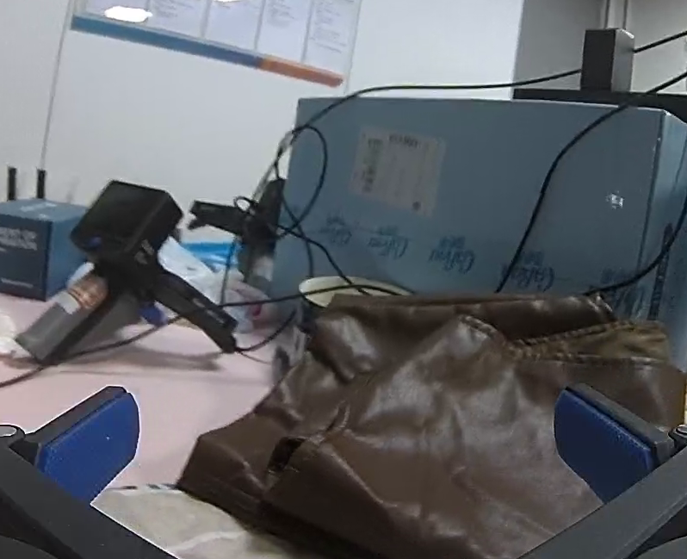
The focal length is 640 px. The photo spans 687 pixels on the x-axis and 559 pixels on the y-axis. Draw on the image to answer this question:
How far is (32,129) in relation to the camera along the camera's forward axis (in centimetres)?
179.2

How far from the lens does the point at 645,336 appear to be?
0.357 m

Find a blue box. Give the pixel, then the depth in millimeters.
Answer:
[20,245], 667 millimeters

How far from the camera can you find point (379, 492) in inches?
10.87

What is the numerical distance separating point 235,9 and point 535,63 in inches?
76.84

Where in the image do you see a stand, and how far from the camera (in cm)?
(123, 245), 51.9 cm

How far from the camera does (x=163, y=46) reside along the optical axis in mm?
2023

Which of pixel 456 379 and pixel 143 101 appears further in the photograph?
pixel 143 101

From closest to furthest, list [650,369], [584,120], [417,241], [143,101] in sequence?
[650,369]
[584,120]
[417,241]
[143,101]

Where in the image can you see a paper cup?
(331, 287)

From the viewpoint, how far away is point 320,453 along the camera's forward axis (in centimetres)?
28.5

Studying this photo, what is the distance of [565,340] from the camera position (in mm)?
378

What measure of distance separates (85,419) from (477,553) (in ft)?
0.656

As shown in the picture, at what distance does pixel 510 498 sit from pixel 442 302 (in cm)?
18.3

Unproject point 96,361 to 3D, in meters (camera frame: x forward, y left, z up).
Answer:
(0.527, 0.212, -0.072)

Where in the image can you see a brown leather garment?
[433,407]

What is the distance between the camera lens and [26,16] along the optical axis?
5.529 ft

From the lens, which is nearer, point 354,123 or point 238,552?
point 238,552

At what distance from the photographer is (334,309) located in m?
0.470

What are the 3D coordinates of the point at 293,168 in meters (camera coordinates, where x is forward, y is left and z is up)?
(0.754, 0.059, 0.130)

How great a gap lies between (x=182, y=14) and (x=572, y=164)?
75.21 inches
